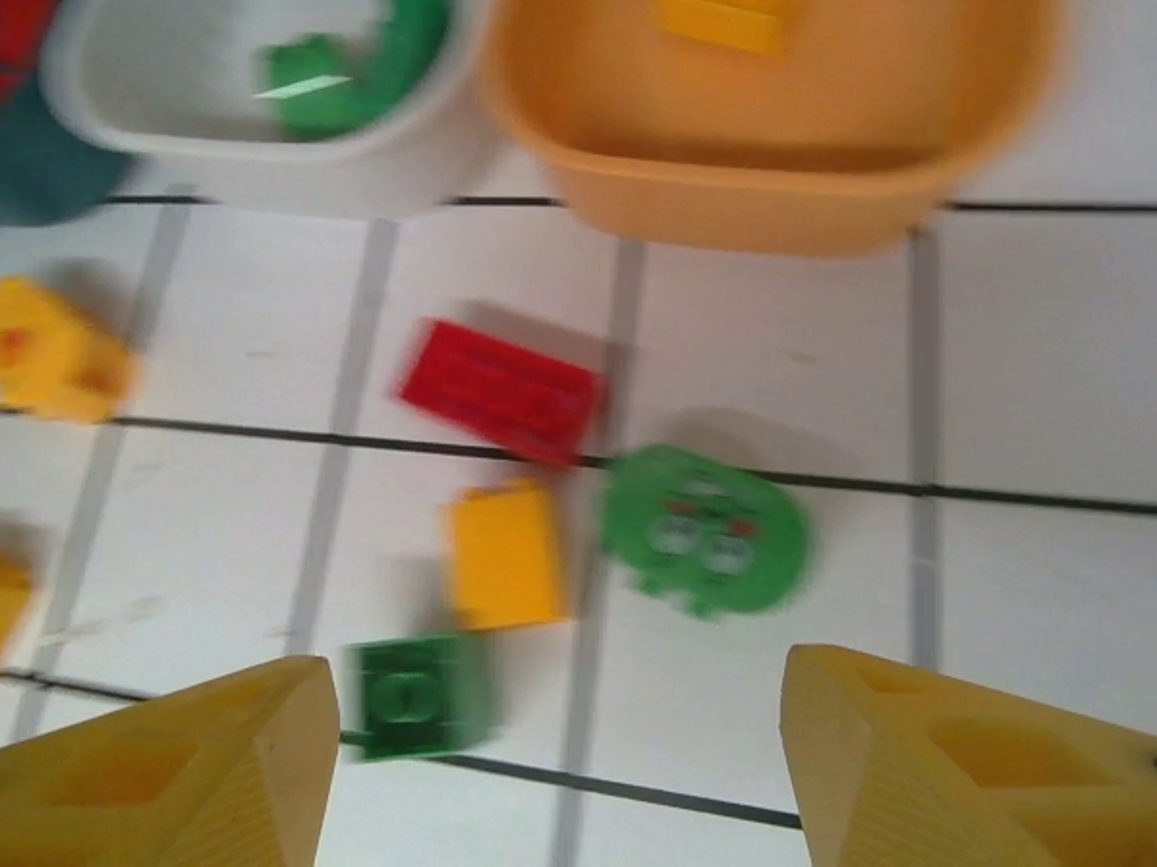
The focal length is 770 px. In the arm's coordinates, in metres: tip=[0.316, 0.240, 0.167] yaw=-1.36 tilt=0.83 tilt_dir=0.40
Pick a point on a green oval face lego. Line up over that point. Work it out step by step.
Green oval face lego: at (707, 530)
Where the gripper would land: (655, 691)
Offset right in the image ≈ 0.020 m
Offset up in the image ≈ 0.043 m
Image right, in the arm's axes = (cos(yaw), sin(yaw)) = (cos(-1.36), sin(-1.36)) = (0.209, -0.978)
Image up, in the arm's axes = (-sin(yaw), cos(yaw)) = (0.978, 0.209)
Move = offset right · image right + offset up · image up = 0.020 · (0.209, -0.978) + 0.043 · (0.978, 0.209) = (0.046, -0.011) m
New position = tip + move = (0.316, 0.240) + (0.046, -0.011) = (0.362, 0.229) m
Distance to move = √(0.046² + (-0.011)²) = 0.047 m
Already lined up (within 0.02 m)? 0.047 ≥ 0.02, so no
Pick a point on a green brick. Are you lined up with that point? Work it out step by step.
Green brick: at (425, 698)
Where the gripper would land: (655, 691)
Offset right in the image ≈ -0.058 m
Offset up in the image ≈ -0.001 m
Image right, in the arm's axes = (cos(yaw), sin(yaw)) = (cos(-1.36), sin(-1.36)) = (0.209, -0.978)
Image up, in the arm's axes = (-sin(yaw), cos(yaw)) = (0.978, 0.209)
Move = offset right · image right + offset up · image up = -0.058 · (0.209, -0.978) + (-0.001) · (0.978, 0.209) = (-0.013, 0.057) m
New position = tip + move = (0.316, 0.240) + (-0.013, 0.057) = (0.303, 0.297) m
Distance to move = √((-0.013)² + 0.057²) = 0.058 m
Lined up (within 0.02 m)? 0.058 ≥ 0.02, so no
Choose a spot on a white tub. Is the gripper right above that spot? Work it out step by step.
White tub: at (167, 22)
Where the gripper would land: (655, 691)
Offset right in the image ≈ -0.180 m
Offset up in the image ≈ 0.263 m
Image right, in the arm's axes = (cos(yaw), sin(yaw)) = (cos(-1.36), sin(-1.36)) = (0.209, -0.978)
Image up, in the arm's axes = (-sin(yaw), cos(yaw)) = (0.978, 0.209)
Move = offset right · image right + offset up · image up = -0.180 · (0.209, -0.978) + 0.263 · (0.978, 0.209) = (0.220, 0.231) m
New position = tip + move = (0.316, 0.240) + (0.220, 0.231) = (0.536, 0.471) m
Distance to move = √(0.220² + 0.231²) = 0.319 m
Lined up (within 0.02 m)? 0.319 ≥ 0.02, so no
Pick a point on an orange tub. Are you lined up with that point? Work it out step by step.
Orange tub: at (812, 151)
Where the gripper would land: (655, 691)
Offset right in the image ≈ 0.069 m
Offset up in the image ≈ 0.180 m
Image right, in the arm's axes = (cos(yaw), sin(yaw)) = (cos(-1.36), sin(-1.36)) = (0.209, -0.978)
Image up, in the arm's axes = (-sin(yaw), cos(yaw)) = (0.978, 0.209)
Move = offset right · image right + offset up · image up = 0.069 · (0.209, -0.978) + 0.180 · (0.978, 0.209) = (0.190, -0.030) m
New position = tip + move = (0.316, 0.240) + (0.190, -0.030) = (0.506, 0.210) m
Distance to move = √(0.190² + (-0.030)²) = 0.192 m
Lined up (within 0.02 m)? 0.192 ≥ 0.02, so no
